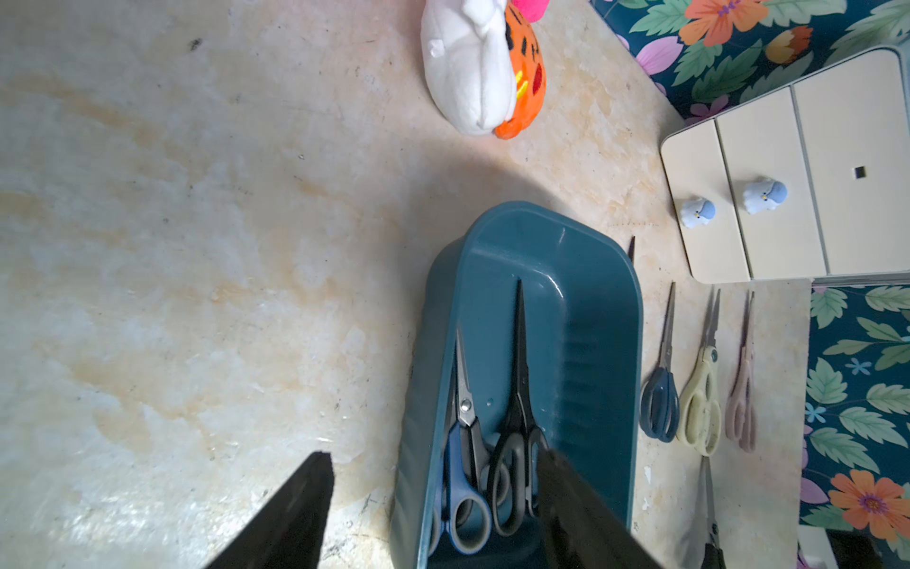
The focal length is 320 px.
Query: So is the blue handle seen at 659,419 left of the fingers, or right of them? Tell me briefly.
Result: That's right.
Query: how much further does the gripper need to advance to be level with the blue handle seen at 659,419
In metres, please. Tell me briefly.
Result: Still 0.178 m.
